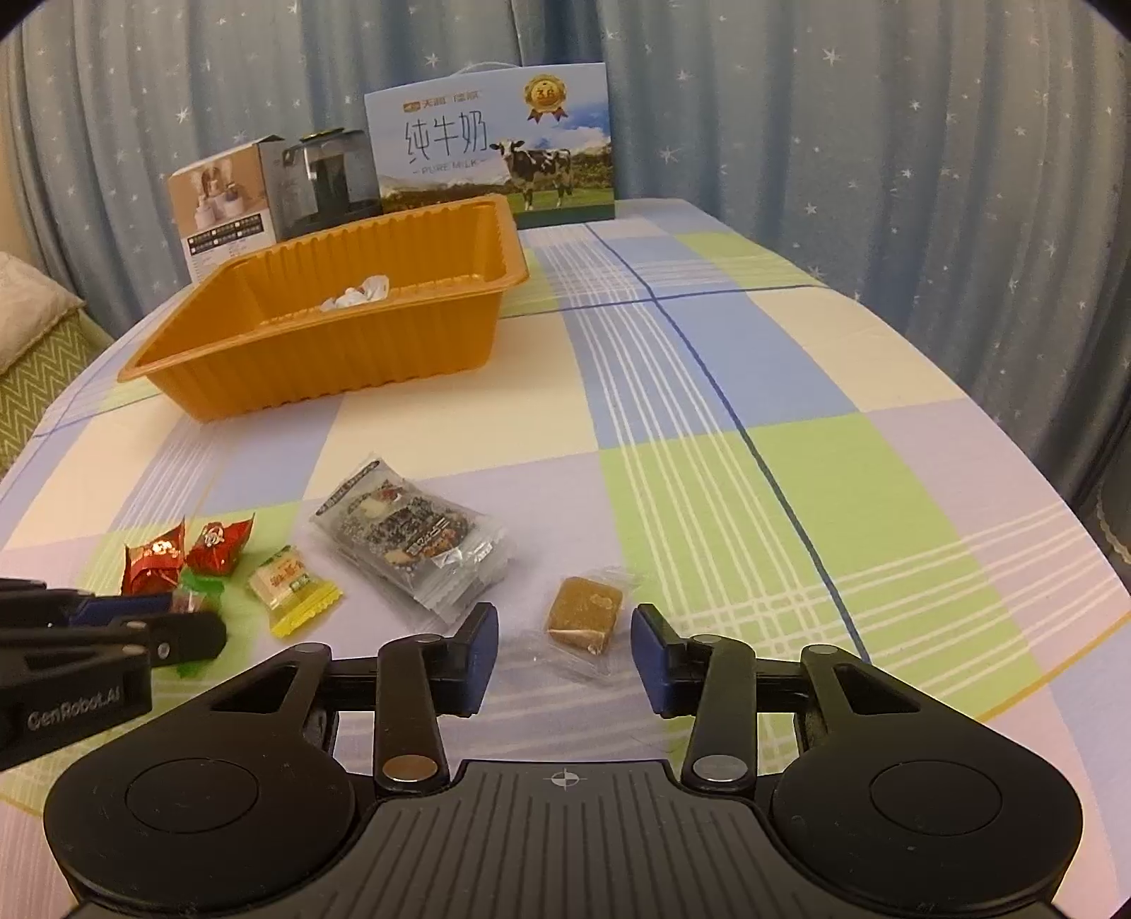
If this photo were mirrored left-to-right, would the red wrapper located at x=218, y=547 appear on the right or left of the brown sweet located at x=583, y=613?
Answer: right
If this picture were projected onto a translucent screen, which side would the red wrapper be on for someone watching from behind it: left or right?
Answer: right
